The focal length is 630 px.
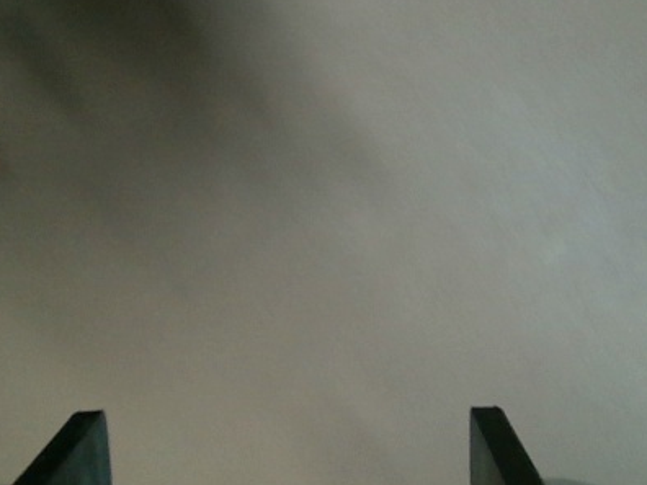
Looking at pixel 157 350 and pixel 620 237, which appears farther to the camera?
pixel 157 350

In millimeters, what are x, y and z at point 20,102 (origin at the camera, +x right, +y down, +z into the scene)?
(-159, -74, 327)

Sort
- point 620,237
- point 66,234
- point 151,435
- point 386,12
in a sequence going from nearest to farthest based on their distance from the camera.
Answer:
point 386,12, point 620,237, point 66,234, point 151,435

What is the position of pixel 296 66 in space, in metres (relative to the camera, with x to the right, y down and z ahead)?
(-0.013, -0.089, 0.311)

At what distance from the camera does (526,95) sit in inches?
12.07

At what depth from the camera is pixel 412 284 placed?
1.118ft

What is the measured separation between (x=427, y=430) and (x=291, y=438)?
7.8cm

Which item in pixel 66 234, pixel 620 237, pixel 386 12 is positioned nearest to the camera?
pixel 386 12

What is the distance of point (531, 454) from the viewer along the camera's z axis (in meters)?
0.366

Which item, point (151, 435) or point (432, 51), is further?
point (151, 435)

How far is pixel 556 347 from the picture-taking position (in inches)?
13.59

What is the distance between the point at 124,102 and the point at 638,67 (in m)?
0.257

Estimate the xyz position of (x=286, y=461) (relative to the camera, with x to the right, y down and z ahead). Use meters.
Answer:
(-0.021, 0.126, 0.379)

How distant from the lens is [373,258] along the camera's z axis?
1.109ft

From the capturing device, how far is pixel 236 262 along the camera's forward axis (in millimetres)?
344

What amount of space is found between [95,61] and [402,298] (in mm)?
202

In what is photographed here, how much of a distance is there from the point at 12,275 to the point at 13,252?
14 mm

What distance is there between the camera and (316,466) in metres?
0.378

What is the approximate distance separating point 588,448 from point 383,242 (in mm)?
167

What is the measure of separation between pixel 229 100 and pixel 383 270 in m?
0.120

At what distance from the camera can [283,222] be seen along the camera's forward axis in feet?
1.101

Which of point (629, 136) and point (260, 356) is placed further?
point (260, 356)

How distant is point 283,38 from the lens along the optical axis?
0.307 m
